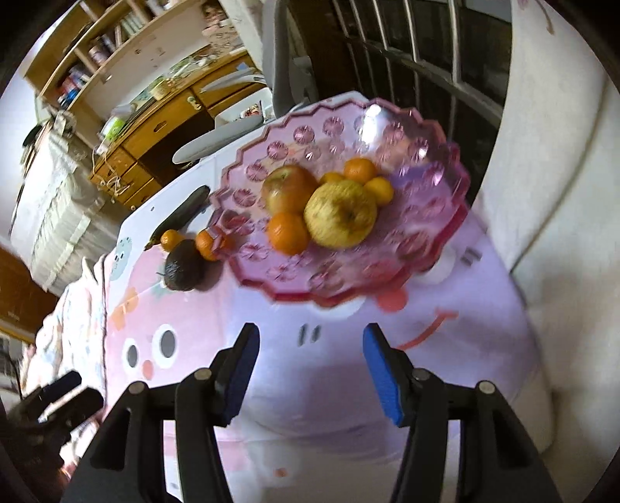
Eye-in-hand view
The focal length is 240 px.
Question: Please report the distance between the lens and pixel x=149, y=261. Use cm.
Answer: Its depth is about 37.4 centimeters.

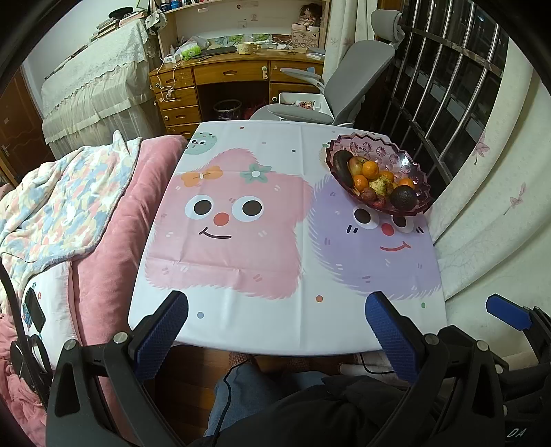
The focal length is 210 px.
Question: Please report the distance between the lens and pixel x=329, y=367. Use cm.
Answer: Its depth is about 84.9 centimeters.

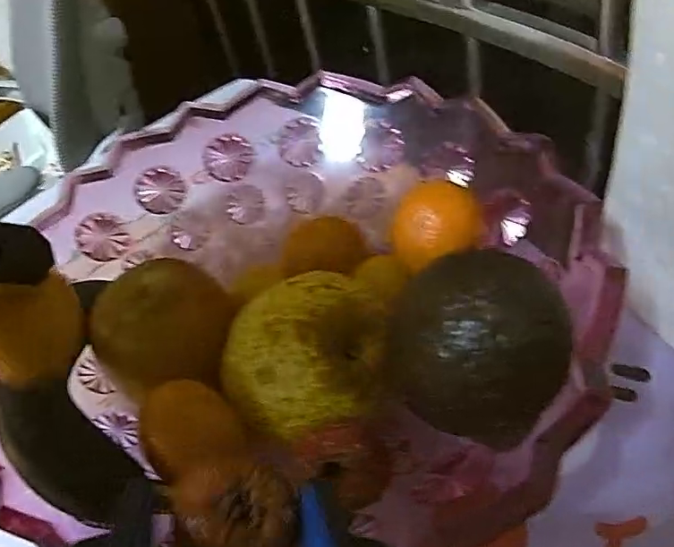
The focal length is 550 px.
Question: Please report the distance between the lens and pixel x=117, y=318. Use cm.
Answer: Its depth is about 20.7 centimeters.

